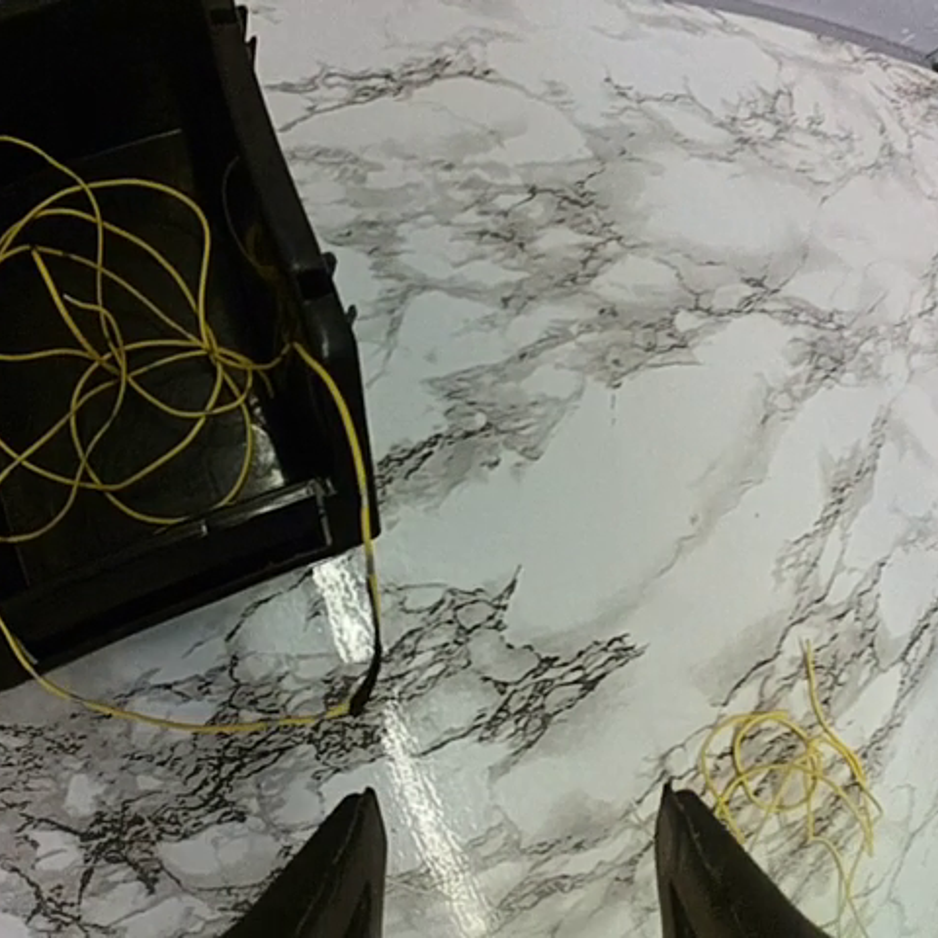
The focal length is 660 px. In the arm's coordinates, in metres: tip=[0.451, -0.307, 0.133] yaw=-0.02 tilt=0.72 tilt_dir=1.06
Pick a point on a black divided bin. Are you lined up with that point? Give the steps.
Black divided bin: at (122, 86)
Going straight down, the gripper lands at: (380, 715)
Offset right in the image ≈ -0.105 m
Offset up in the image ≈ 0.195 m
Image right, in the arm's axes = (cos(yaw), sin(yaw)) = (cos(-0.02), sin(-0.02)) = (1.000, -0.020)
Image up, in the arm's axes = (-sin(yaw), cos(yaw)) = (0.020, 1.000)
Move = offset right × image right + offset up × image up = -0.105 × (1.000, -0.020) + 0.195 × (0.020, 1.000) = (-0.101, 0.197) m
Goal = tip + move = (0.451, -0.307) + (-0.101, 0.197) = (0.350, -0.110) m
Distance to move = √((-0.101)² + 0.197²) = 0.221 m
Lined up (within 0.02 m)? 0.221 ≥ 0.02, so no
